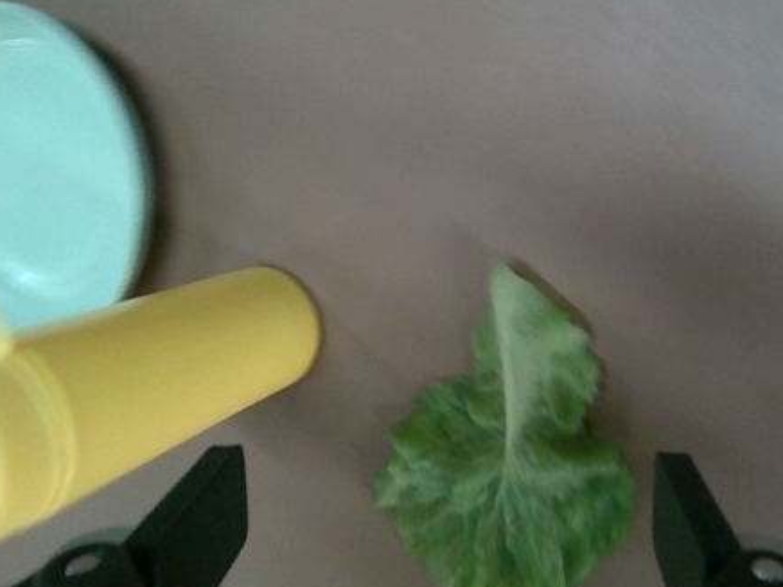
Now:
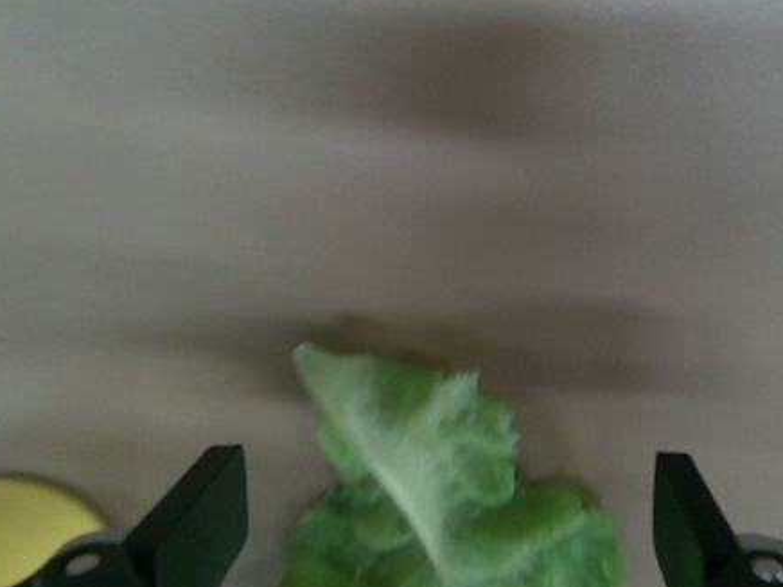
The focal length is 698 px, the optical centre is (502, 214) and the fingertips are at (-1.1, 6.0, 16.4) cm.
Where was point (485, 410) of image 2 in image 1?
[584, 361]
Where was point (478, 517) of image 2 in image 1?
[547, 436]
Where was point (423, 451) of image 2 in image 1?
[534, 365]
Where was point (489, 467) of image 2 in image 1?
[569, 400]
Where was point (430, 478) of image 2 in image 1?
[530, 388]
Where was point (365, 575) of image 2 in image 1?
[455, 443]
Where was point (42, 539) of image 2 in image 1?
[282, 319]
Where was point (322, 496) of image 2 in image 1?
[452, 377]
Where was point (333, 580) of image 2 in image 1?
[433, 435]
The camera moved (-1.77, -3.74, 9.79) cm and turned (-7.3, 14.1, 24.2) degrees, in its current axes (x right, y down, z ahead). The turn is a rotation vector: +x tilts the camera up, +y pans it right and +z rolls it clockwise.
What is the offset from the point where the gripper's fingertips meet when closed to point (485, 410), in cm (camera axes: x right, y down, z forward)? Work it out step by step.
In image 1: (584, 361)
Lens distortion: small
Corrected for the turn = (584, 361) rotated by (7.3, -14.1, -24.2) degrees = (450, 262)
Disparity in y = 262 - 410 = -148 px
Pixels from centre = 262 - 214 = 48 px
Depth = (focal length * move down - pixels from centre * move ahead) / disparity = (698 * (-3.74) - 48 * 9.79) / (-148) = (-2610.52 - 469.92) / (-148) = -3080.44 / (-148) = 20.8 cm
Right of the camera = (x - centre x) * depth / focal length = (485 - 502) * 20.8 / 698 = -0.5 cm
Down from the camera = (y - centre y) * depth / focal length = (410 - 214) * 20.8 / 698 = 5.8 cm
Offset = (right, down, depth) - fingertips = (-0.5, 5.8, 20.8) - (-1.1, 6.0, 16.4) = (0.6, -0.2, 4.4) cm
If I closed now, would that point be between the fingertips? no
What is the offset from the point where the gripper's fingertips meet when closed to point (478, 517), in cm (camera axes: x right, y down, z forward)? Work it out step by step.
In image 1: (547, 436)
Lens distortion: small
Corrected for the turn = (547, 436) rotated by (7.3, -14.1, -24.2) degrees = (447, 342)
Disparity in y = 342 - 517 = -175 px
Pixels from centre = 342 - 214 = 128 px
Depth = (focal length * move down - pixels from centre * move ahead) / disparity = (698 * (-3.74) - 128 * 9.79) / (-175) = (-2610.52 - 1253.12) / (-175) = -3863.64 / (-175) = 22.1 cm
Right of the camera = (x - centre x) * depth / focal length = (478 - 502) * 22.1 / 698 = -0.8 cm
Down from the camera = (y - centre y) * depth / focal length = (517 - 214) * 22.1 / 698 = 9.6 cm
Offset = (right, down, depth) - fingertips = (-0.8, 9.6, 22.1) - (-1.1, 6.0, 16.4) = (0.3, 3.6, 5.7) cm
If I closed now, would that point be between the fingertips? no
